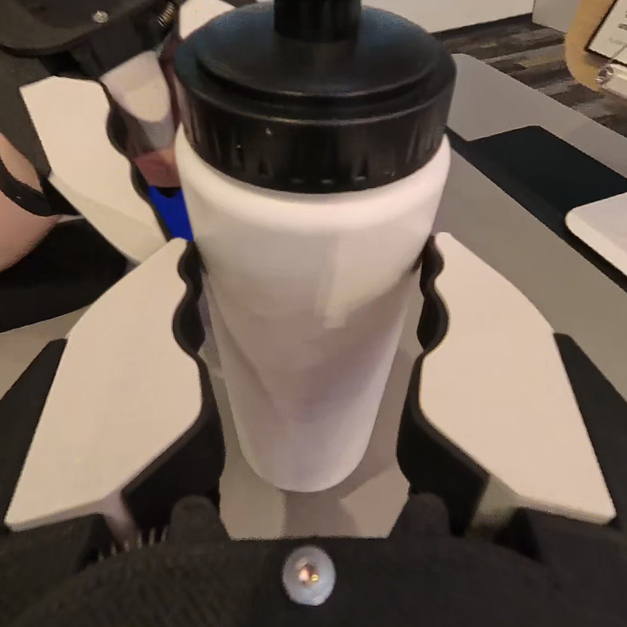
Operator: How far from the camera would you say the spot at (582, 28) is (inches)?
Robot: 13 inches.
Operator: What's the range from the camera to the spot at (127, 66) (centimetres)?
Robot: 18 centimetres.
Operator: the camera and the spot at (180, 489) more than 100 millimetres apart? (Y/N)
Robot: N.
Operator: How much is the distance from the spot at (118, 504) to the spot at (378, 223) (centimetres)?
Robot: 7 centimetres.
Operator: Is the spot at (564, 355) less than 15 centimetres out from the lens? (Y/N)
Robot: Y.
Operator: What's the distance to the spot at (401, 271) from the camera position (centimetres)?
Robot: 12 centimetres.
